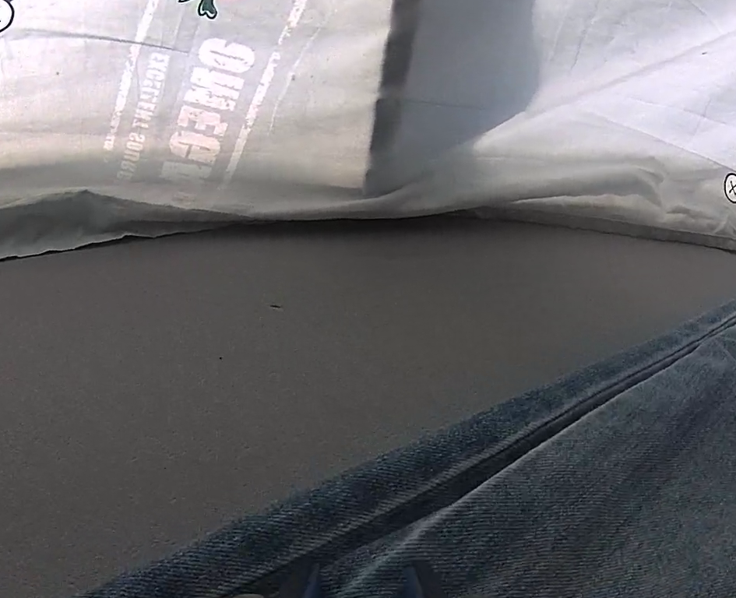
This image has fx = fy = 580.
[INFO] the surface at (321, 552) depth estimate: 15.3 centimeters
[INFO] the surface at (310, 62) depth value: 31.0 centimeters
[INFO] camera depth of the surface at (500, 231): 37.2 centimeters
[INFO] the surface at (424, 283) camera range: 30.7 centimeters
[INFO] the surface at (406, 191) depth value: 35.4 centimeters
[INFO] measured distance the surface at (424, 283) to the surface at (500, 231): 9.4 centimeters
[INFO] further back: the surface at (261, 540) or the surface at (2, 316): The surface at (2, 316)
